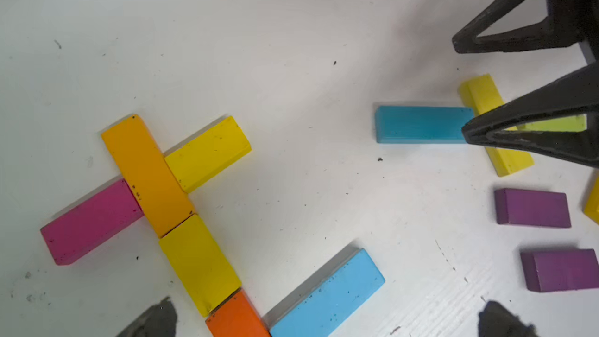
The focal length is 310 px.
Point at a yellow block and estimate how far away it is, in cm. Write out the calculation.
Location: (205, 272)
Opposite edges: (176, 227), (223, 301)
Size in pixels = √((223 - 176)² + (301 - 227)²) = 88 px
Physical size ≈ 6.0 cm
Depth = focal length × physical size / size in pixels = 310 × 6.0 / 88 = 21.1 cm
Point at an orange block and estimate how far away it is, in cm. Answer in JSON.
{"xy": [236, 326], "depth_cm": 21.6}
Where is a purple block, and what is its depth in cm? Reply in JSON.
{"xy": [558, 270], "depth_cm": 25.5}
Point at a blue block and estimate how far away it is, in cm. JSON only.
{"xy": [313, 318], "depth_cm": 22.3}
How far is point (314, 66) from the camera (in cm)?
29.6
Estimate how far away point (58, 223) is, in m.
0.219
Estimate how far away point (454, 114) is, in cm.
28.3
